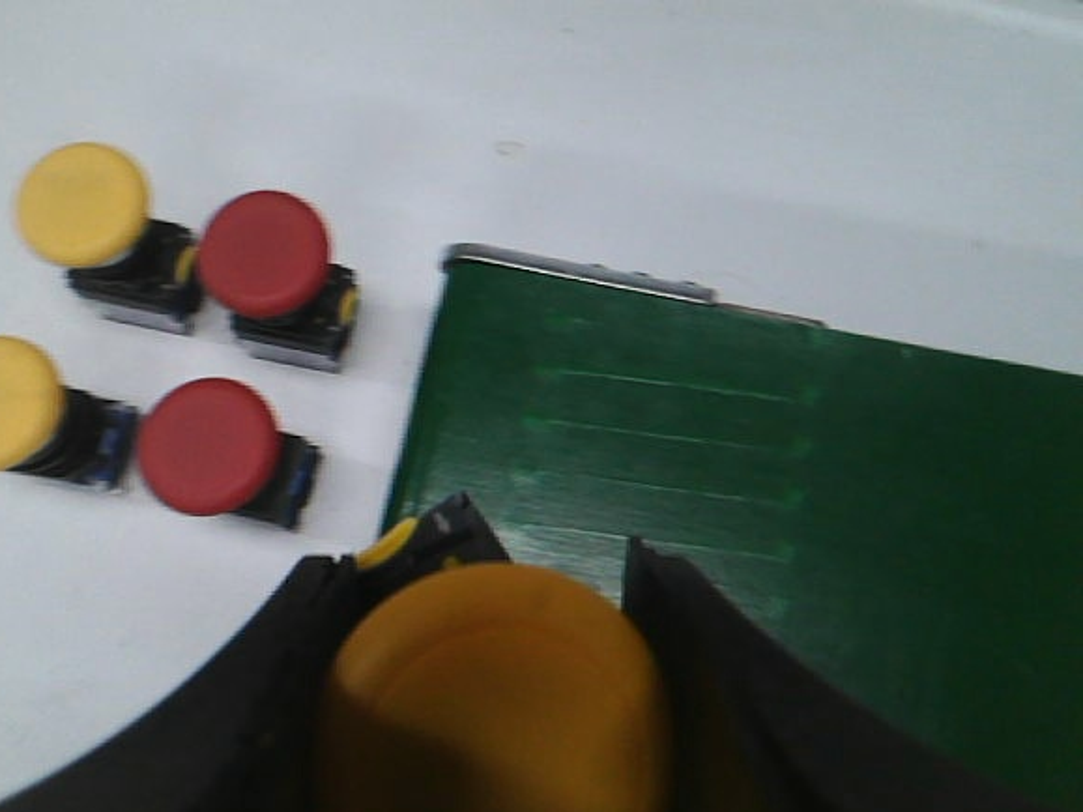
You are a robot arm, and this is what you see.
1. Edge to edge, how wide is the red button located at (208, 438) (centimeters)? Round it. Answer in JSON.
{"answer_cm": 4}
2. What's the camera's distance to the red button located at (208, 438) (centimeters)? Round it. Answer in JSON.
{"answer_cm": 25}
